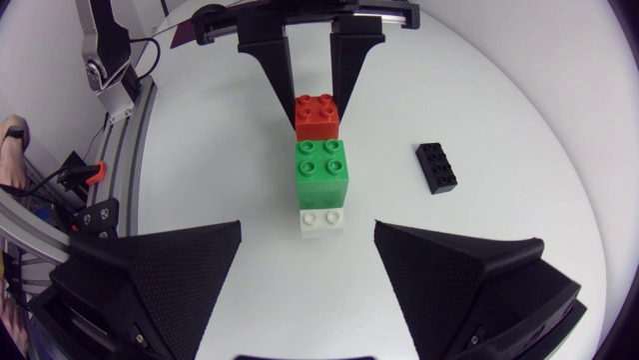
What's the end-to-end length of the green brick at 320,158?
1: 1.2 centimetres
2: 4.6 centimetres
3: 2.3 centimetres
2
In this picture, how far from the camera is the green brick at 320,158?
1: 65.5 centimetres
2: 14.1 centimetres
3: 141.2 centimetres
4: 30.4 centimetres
2
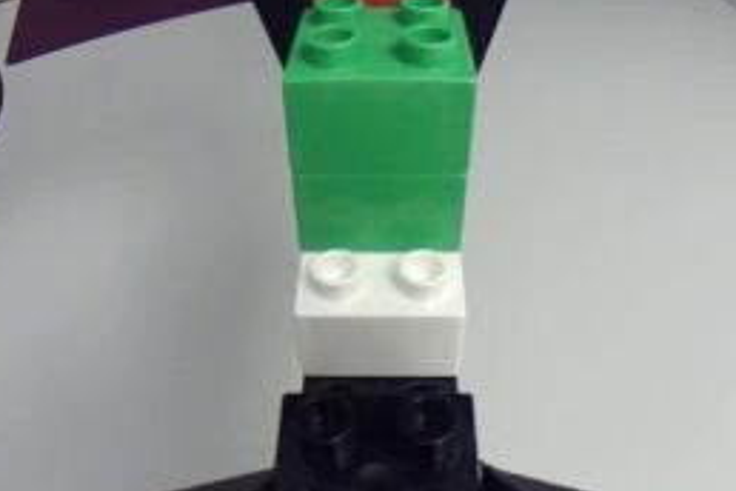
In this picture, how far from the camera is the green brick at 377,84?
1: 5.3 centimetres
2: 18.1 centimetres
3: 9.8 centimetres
3
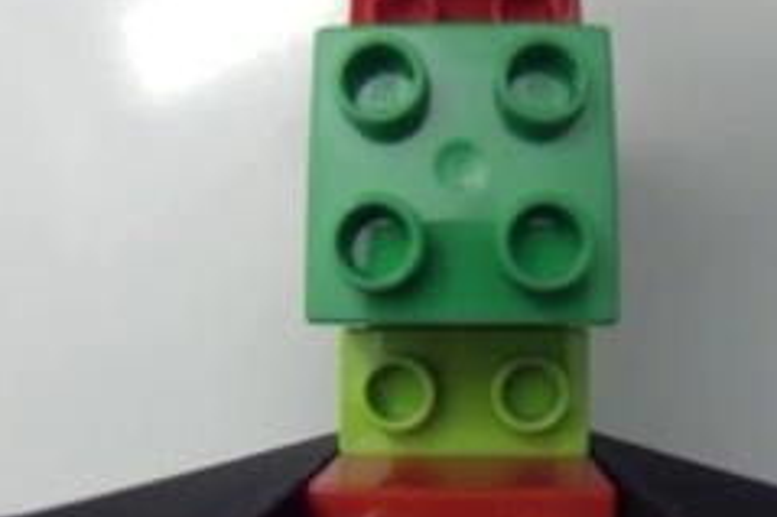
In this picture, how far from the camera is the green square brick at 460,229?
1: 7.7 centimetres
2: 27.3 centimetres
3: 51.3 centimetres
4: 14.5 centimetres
1
